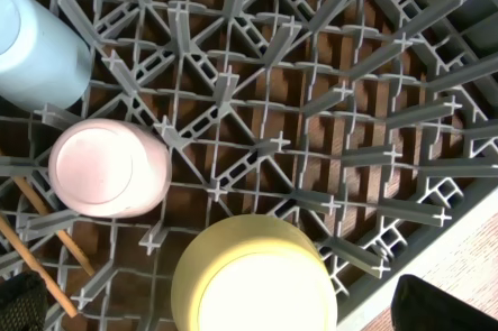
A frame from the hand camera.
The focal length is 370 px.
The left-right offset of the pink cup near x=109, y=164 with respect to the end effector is 63 mm to the left.
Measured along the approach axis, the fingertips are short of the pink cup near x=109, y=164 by 117 mm.
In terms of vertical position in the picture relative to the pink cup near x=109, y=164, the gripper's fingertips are further down.
